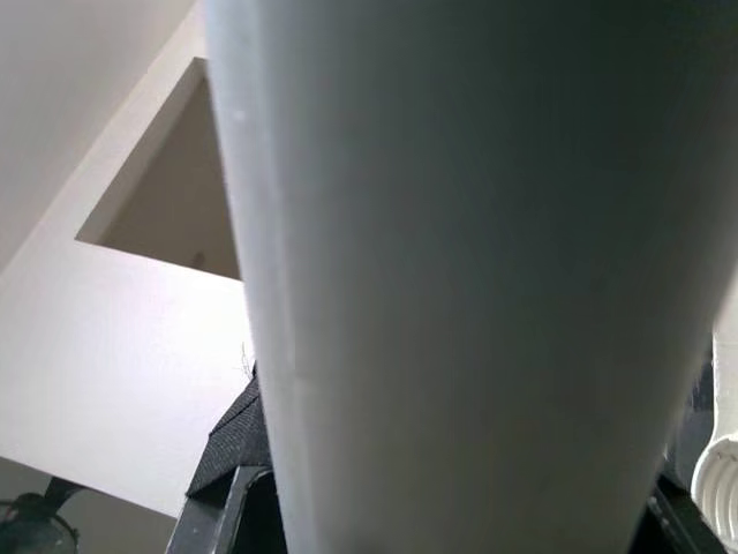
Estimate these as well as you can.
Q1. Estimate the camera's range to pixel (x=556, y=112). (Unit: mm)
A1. 50mm

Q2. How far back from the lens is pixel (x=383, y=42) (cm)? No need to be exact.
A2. 5cm

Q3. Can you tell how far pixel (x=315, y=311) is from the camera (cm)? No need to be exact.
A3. 6cm

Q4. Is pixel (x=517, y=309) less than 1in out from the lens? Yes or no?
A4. no

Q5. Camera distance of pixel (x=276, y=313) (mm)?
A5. 60mm

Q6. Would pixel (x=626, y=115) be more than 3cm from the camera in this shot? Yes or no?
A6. yes

